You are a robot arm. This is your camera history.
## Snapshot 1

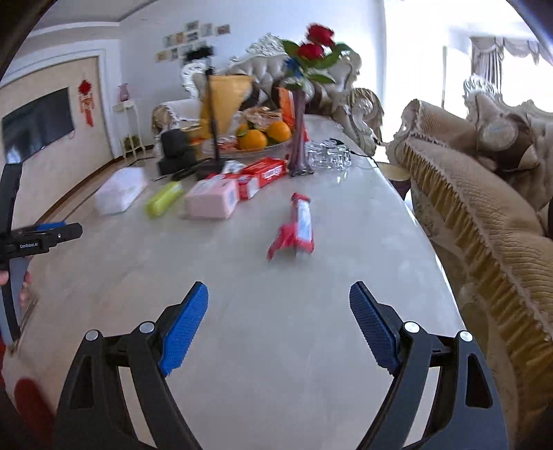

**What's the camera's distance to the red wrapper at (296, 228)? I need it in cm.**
Around 27.5 centimetres.

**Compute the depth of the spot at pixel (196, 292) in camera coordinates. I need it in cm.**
Around 10.0 centimetres.

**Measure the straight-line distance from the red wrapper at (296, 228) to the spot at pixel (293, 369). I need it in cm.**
Around 17.1 centimetres.

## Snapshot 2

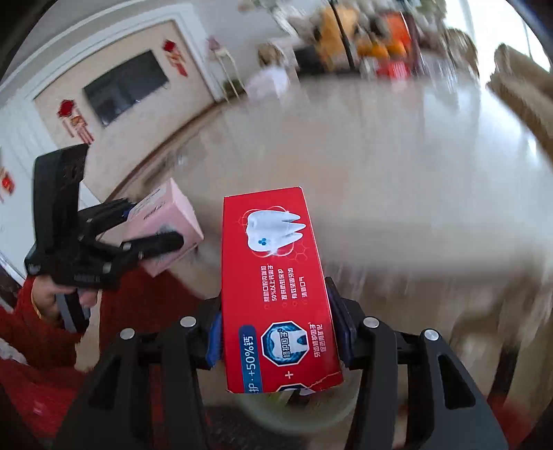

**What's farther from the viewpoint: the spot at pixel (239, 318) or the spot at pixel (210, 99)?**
The spot at pixel (210, 99).

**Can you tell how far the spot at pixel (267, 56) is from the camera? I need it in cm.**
Around 128.5 centimetres.

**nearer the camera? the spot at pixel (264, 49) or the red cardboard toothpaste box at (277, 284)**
The red cardboard toothpaste box at (277, 284).

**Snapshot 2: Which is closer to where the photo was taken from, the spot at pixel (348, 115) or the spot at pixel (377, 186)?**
The spot at pixel (377, 186).

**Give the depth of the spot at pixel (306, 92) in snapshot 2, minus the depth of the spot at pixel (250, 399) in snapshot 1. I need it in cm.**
32.2 centimetres.

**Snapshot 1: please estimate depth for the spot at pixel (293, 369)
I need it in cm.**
Around 15.7 centimetres.

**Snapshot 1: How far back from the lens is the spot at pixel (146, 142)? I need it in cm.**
Around 275.9 centimetres.

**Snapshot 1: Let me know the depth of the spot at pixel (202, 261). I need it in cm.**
Around 27.0 centimetres.

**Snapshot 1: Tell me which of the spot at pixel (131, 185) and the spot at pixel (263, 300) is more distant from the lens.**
The spot at pixel (131, 185).

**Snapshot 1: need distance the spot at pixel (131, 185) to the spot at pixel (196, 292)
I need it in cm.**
Around 46.1 centimetres.

